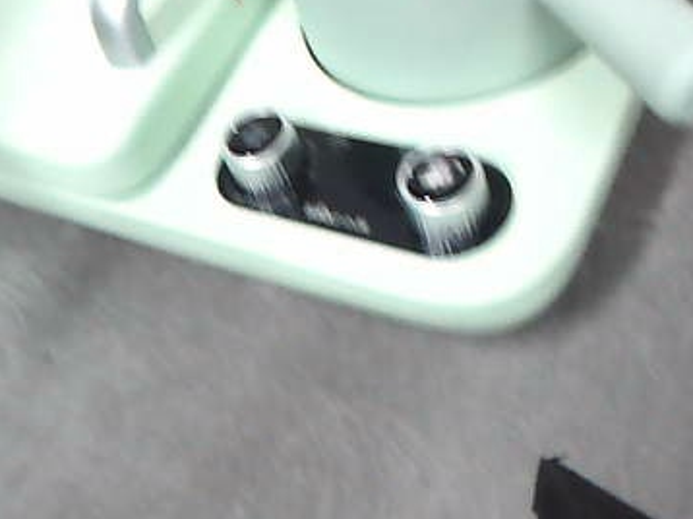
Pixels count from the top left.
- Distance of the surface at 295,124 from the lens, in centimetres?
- about 40 centimetres
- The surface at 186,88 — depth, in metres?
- about 0.40 metres
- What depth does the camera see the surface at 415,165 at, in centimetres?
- about 35 centimetres
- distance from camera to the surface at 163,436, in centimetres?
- about 39 centimetres
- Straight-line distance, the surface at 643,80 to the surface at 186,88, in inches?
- about 8 inches
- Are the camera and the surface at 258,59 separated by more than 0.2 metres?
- yes
